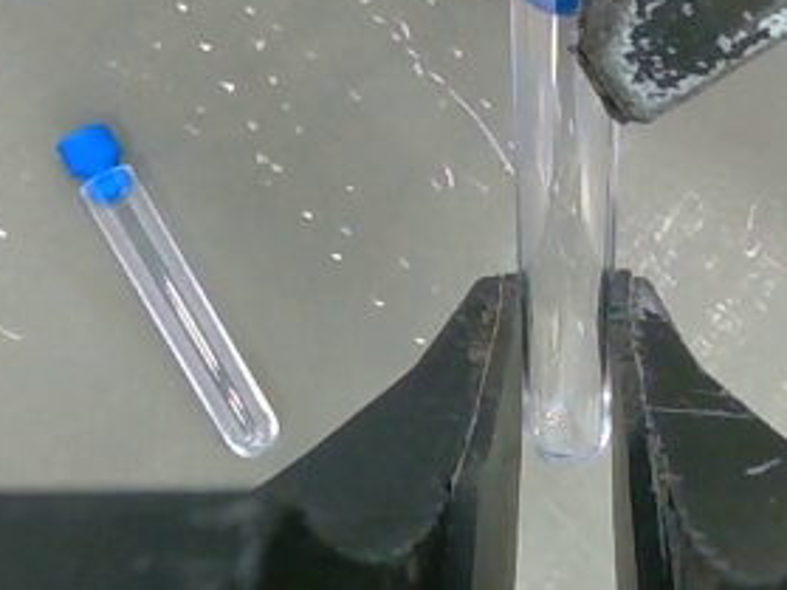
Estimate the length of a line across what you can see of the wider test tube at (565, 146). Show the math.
True span ≈ 1.2 cm
Edges: (517, 146), (616, 146)
Span in the image = 616 − 517 = 99 px
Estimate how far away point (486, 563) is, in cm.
8.8
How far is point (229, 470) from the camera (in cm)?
26.5
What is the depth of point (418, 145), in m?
0.29
